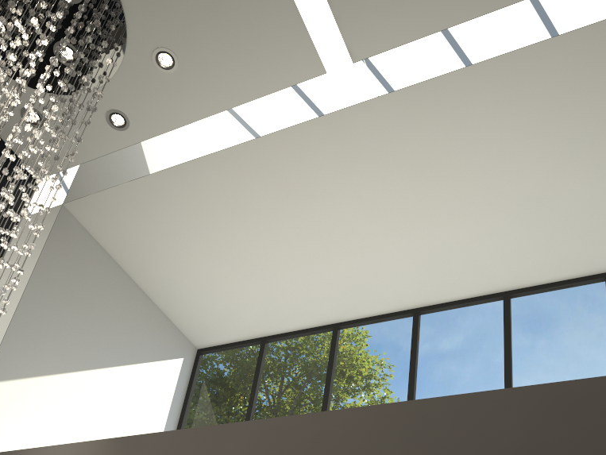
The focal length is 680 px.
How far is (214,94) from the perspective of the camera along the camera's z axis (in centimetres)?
553

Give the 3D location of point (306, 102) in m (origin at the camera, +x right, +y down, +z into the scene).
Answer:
(0.03, -0.88, 5.47)

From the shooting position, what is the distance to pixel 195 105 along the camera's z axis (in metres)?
5.61

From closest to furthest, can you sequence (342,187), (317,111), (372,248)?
(317,111), (342,187), (372,248)

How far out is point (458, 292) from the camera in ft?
21.8

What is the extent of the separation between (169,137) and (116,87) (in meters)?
0.53

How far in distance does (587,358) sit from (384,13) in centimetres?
311

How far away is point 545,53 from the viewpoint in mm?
4977

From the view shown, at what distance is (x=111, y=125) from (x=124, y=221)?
105 cm

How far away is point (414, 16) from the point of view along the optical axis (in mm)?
4931

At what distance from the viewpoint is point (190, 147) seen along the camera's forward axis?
19.3 feet

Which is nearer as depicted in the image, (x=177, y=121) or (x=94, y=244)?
(x=177, y=121)

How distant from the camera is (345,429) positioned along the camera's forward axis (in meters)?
3.37

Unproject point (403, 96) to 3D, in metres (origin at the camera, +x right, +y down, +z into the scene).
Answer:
(0.71, -0.89, 5.32)

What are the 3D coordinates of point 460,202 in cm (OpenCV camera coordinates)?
(128, -19, 590)

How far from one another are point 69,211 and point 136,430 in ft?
7.10

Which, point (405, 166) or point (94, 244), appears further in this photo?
point (94, 244)

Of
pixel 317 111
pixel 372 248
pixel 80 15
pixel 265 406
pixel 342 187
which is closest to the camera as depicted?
pixel 80 15

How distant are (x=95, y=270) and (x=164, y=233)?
2.54 ft

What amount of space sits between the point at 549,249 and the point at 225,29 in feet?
10.4

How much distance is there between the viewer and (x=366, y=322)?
7051mm

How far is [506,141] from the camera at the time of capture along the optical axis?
17.9ft
